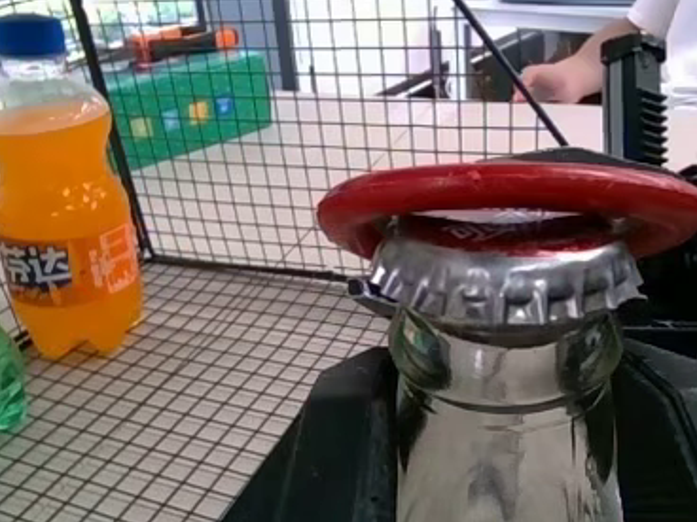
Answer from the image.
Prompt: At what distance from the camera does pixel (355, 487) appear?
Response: 0.066 m

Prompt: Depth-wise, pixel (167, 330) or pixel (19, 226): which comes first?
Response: pixel (19, 226)

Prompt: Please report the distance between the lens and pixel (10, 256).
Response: 0.365 m

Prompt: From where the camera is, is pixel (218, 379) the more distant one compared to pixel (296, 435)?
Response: yes

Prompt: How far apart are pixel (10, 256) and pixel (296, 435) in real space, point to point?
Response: 0.327 m

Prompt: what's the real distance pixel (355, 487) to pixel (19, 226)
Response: 0.327 m

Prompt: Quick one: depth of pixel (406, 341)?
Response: 0.081 m

